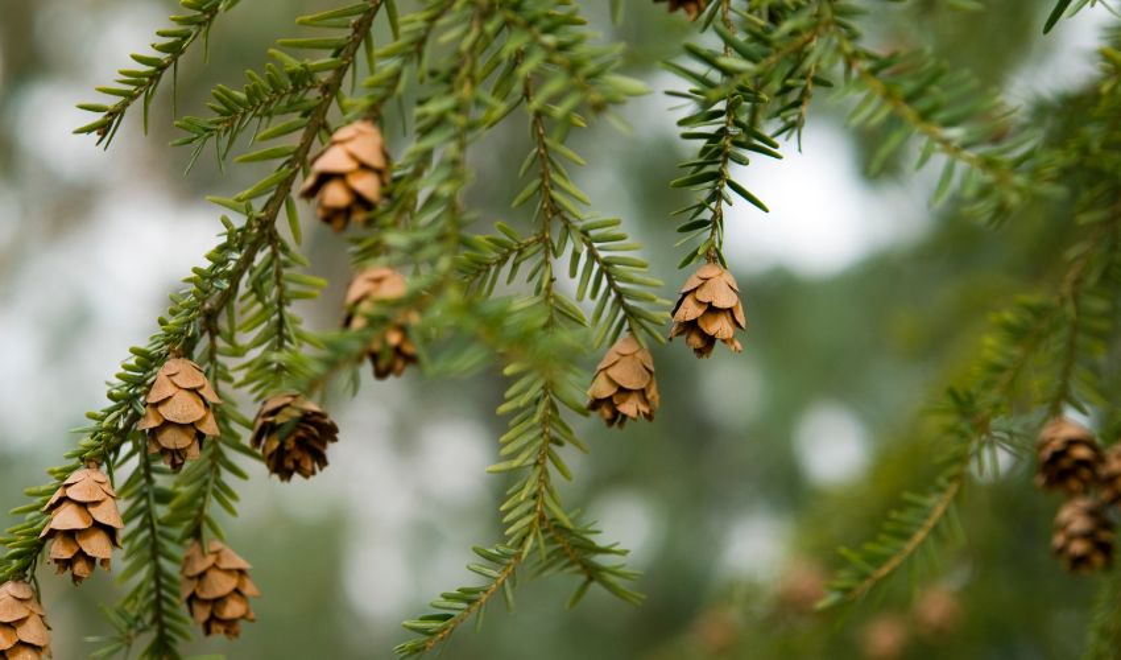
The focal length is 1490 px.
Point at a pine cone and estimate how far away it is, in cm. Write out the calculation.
Location: (83, 523)
Opposite edges: (75, 584), (91, 466)
Apparent size = √((91 - 75)² + (584 - 466)²) = 119 px
Actual size ≈ 2.0 cm
Distance from the camera = focal length × actual size / apparent size = 1490 × 2.0 / 119 = 25.0 cm
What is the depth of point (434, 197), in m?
0.220
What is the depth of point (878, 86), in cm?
23.4
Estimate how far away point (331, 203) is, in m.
0.222
